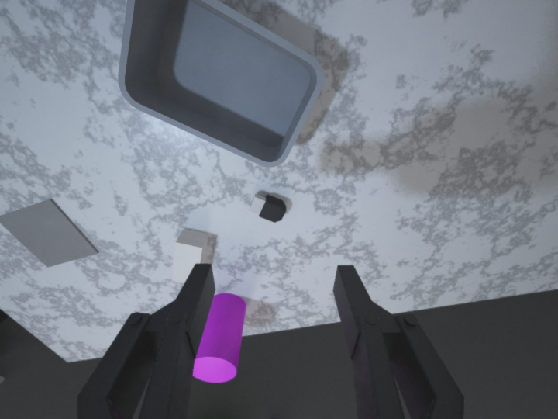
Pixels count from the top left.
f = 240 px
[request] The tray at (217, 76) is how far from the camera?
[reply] The range from the camera to the tray at (217, 76) is 200 mm.
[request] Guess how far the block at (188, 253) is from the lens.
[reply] In this image, the depth of the block at (188, 253) is roughly 265 mm.
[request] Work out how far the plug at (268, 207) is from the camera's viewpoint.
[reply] The distance from the camera to the plug at (268, 207) is 244 mm.
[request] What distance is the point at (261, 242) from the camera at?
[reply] From the lens, the point at (261, 242) is about 289 mm away.
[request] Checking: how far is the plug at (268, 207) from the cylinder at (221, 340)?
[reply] The Euclidean distance from the plug at (268, 207) to the cylinder at (221, 340) measures 167 mm.
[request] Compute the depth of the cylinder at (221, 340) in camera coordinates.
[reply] The camera depth at the cylinder at (221, 340) is 275 mm.
